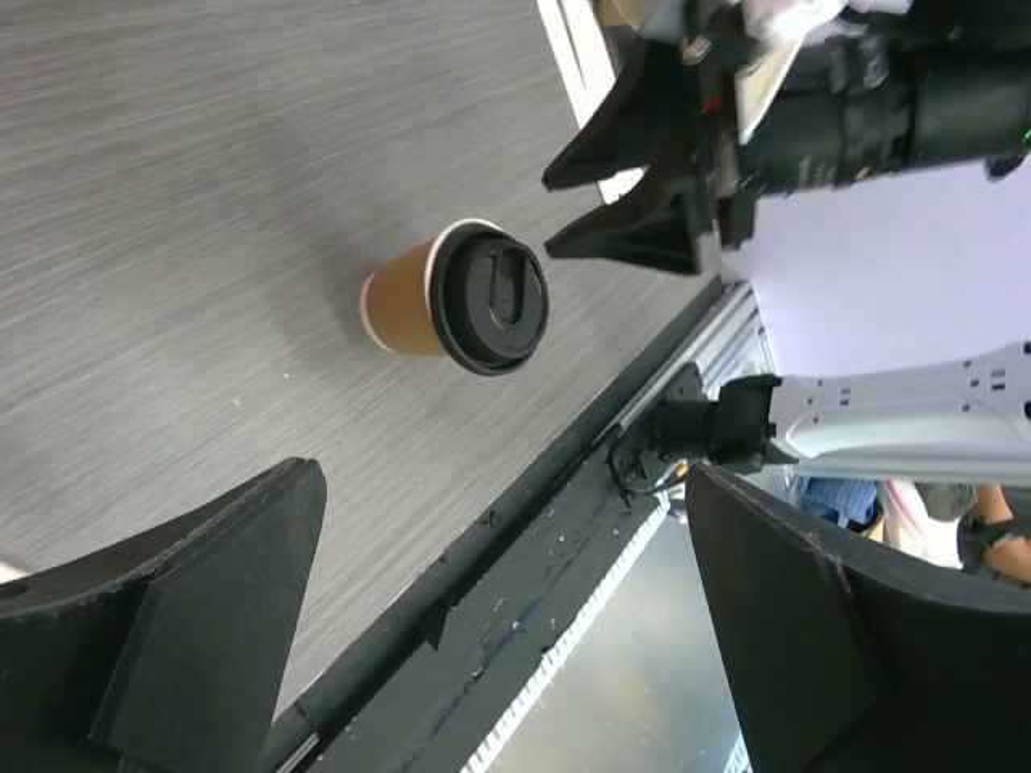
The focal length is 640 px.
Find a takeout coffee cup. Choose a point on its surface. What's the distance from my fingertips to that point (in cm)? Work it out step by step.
Where the fingertips would meet: at (502, 467), depth ≈ 14.9 cm
Takeout coffee cup: at (463, 297), depth ≈ 35.0 cm
Ahead = object depth - fingertip depth = 35.0 - 14.9 = 20.1 cm
Right of the fingertips ≈ -2.6 cm
Down from the fingertips ≈ -6.9 cm
Total distance = sqrt(ahead^2 + right^2 + down^2) = sqrt(20.1^2 + (-2.6)^2 + (-6.9)^2) = 21.4 cm
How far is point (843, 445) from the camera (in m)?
0.522
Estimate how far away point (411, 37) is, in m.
0.470
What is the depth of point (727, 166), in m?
0.228
